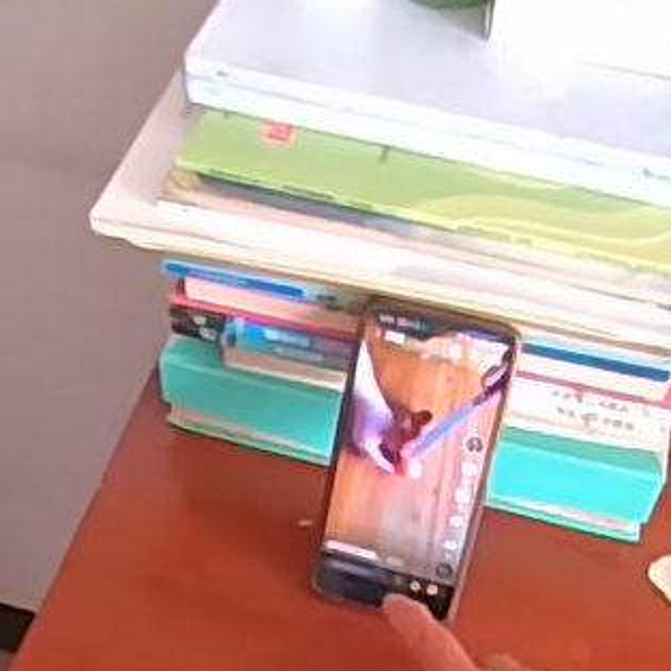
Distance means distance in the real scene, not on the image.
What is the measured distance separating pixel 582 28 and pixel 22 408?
24.86 inches

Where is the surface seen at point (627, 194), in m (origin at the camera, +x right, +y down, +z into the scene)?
(0.131, -0.063, 0.546)

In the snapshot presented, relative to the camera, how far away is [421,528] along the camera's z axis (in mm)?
602

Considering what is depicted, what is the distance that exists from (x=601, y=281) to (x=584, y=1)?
138mm

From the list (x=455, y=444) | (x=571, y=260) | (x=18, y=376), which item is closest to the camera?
(x=571, y=260)

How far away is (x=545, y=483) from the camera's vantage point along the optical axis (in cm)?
65.1

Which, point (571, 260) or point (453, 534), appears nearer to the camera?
point (571, 260)

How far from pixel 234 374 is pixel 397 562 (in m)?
0.14

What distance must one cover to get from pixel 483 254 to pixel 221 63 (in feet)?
0.49

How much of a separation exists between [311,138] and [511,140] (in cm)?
9.4

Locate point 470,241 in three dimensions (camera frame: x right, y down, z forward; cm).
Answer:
(5.9, -4.1, 53.2)

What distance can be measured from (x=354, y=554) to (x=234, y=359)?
0.412 ft

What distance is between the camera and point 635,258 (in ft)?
1.73

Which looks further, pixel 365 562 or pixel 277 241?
pixel 365 562

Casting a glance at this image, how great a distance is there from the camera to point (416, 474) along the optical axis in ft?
1.95

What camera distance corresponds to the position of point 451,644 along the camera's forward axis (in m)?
0.52

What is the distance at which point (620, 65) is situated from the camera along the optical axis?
57.9 cm

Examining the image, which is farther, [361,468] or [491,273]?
[361,468]

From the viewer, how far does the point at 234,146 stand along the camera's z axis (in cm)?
57.2

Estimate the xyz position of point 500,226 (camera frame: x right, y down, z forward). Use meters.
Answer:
(0.072, -0.048, 0.534)

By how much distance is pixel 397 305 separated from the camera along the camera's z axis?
56.9 cm

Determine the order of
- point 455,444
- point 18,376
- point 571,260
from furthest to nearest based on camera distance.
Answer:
point 18,376, point 455,444, point 571,260

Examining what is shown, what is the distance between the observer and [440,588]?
0.61 m
